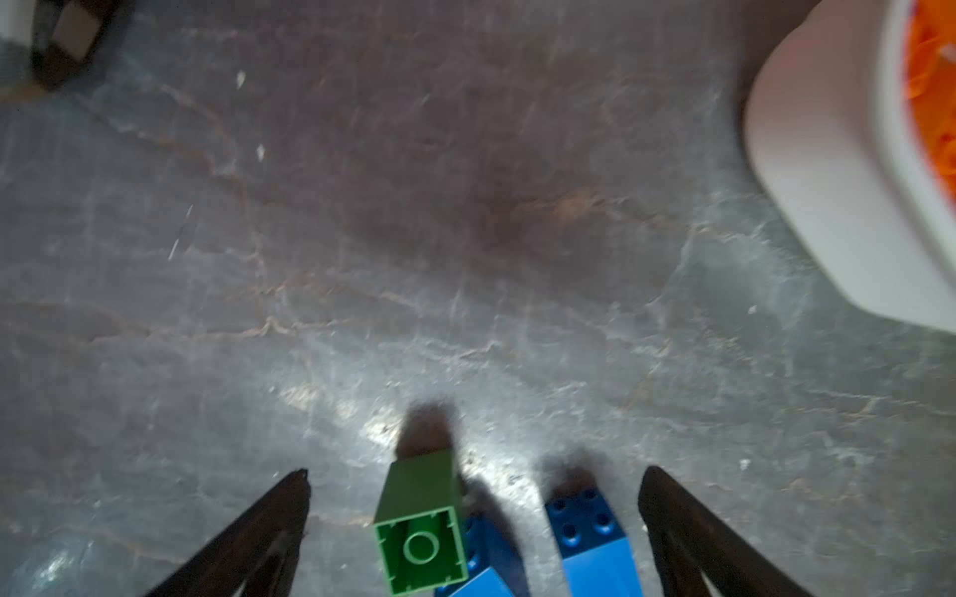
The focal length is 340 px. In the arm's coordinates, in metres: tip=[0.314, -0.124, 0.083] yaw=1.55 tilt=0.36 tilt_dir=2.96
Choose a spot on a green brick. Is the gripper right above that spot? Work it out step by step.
Green brick: at (419, 519)
Where the gripper would land: (462, 386)
Offset right in the picture ≈ -0.019 m
Offset up in the picture ≈ -0.038 m
Picture right, in the arm's axes = (cos(yaw), sin(yaw)) = (cos(1.55), sin(1.55)) = (0.021, 1.000)
Picture up, in the arm's axes = (-sin(yaw), cos(yaw)) = (-1.000, 0.021)
Move = offset right × picture right + offset up × picture up = -0.019 × (0.021, 1.000) + (-0.038) × (-1.000, 0.021) = (0.038, -0.020) m
Goal = tip + move = (0.314, -0.124) + (0.038, -0.020) = (0.352, -0.144) m
Distance to move = √(0.038² + (-0.020)²) = 0.043 m
Lined up (within 0.02 m)? 0.043 ≥ 0.02, so no
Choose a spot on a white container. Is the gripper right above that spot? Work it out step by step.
White container: at (834, 146)
Where the gripper would land: (462, 386)
Offset right in the picture ≈ 0.126 m
Offset up in the picture ≈ 0.096 m
Picture right, in the arm's axes = (cos(yaw), sin(yaw)) = (cos(1.55), sin(1.55)) = (0.021, 1.000)
Picture up, in the arm's axes = (-sin(yaw), cos(yaw)) = (-1.000, 0.021)
Move = offset right × picture right + offset up × picture up = 0.126 × (0.021, 1.000) + 0.096 × (-1.000, 0.021) = (-0.093, 0.128) m
Goal = tip + move = (0.314, -0.124) + (-0.093, 0.128) = (0.221, 0.004) m
Distance to move = √((-0.093)² + 0.128²) = 0.158 m
Lined up (within 0.02 m)? 0.158 ≥ 0.02, so no
